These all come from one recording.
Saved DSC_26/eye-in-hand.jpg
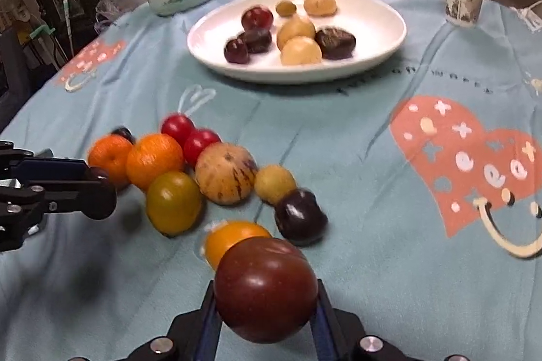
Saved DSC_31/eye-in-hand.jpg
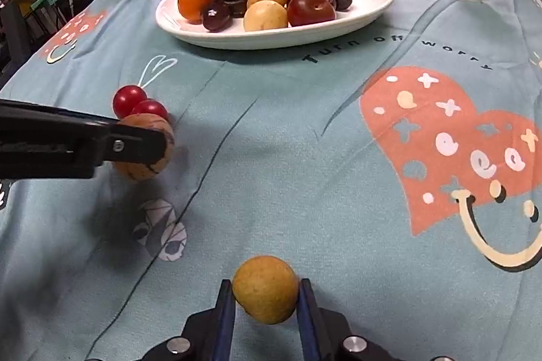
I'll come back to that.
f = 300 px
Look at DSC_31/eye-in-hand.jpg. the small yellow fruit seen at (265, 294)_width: 2.6 centimeters
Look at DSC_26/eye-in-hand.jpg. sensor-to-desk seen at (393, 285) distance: 16.2 centimeters
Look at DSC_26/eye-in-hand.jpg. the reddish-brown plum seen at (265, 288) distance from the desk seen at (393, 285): 10.2 centimeters
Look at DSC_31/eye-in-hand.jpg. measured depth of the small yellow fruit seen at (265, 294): 10.0 centimeters
